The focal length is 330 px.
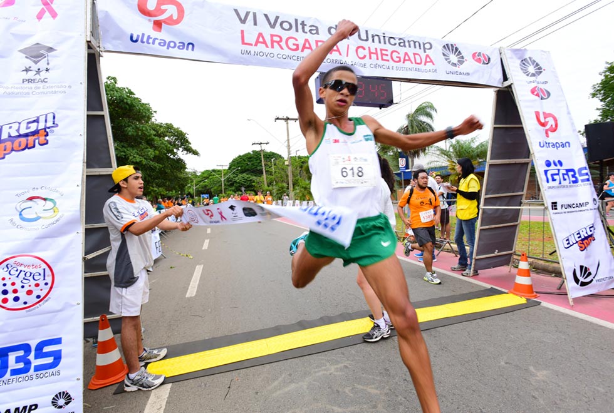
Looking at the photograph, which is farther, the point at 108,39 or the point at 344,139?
the point at 108,39

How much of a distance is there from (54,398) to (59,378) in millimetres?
121

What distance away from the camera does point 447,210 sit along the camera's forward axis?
30.8 feet

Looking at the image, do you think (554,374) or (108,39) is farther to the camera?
(108,39)

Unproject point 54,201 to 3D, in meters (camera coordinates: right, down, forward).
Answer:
(-1.81, -0.03, 2.39)

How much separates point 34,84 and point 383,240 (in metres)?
2.81

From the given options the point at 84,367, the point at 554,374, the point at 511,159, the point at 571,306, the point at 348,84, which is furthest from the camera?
the point at 511,159

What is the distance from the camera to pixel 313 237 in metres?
2.36

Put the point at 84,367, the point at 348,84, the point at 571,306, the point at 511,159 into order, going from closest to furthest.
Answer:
the point at 348,84, the point at 84,367, the point at 571,306, the point at 511,159

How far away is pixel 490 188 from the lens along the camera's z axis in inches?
226

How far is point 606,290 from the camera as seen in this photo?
4.78 m

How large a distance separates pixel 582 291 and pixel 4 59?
21.4 feet

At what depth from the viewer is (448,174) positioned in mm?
31484

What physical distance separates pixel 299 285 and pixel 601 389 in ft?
7.94

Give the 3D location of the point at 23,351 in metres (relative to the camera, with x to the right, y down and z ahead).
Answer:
(-1.86, 0.96, 2.19)

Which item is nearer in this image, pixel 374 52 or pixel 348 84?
pixel 348 84

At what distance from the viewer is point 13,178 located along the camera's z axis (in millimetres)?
2318

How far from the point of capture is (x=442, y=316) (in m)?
4.04

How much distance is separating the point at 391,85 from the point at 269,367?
4.89m

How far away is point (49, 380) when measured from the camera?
7.30 feet

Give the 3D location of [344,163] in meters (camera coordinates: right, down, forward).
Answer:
(0.25, -0.29, 2.22)

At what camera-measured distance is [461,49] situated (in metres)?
5.19

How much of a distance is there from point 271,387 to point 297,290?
281cm
